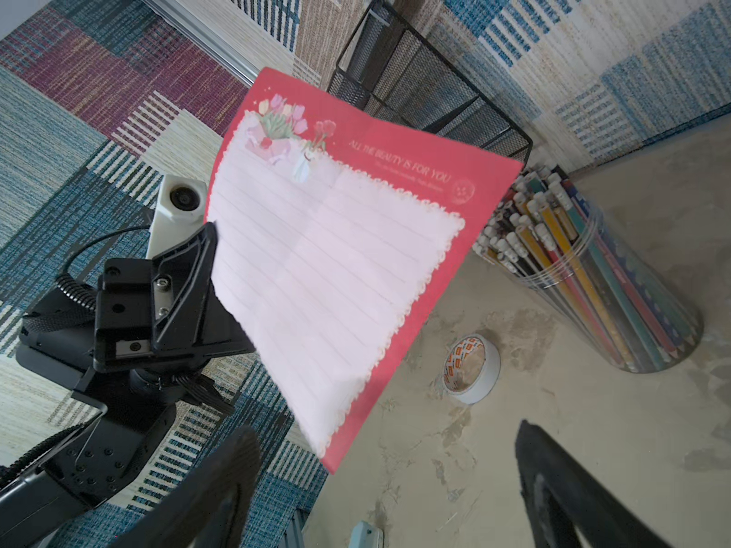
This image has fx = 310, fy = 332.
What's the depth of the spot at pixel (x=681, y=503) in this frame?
19.7 cm.
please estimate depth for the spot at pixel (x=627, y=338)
23.5 cm.
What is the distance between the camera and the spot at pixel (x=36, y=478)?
25.9 cm.
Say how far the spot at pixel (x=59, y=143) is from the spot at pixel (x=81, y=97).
9.7 cm.
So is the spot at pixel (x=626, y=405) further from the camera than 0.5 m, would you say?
No.
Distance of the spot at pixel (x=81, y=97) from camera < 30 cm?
No.
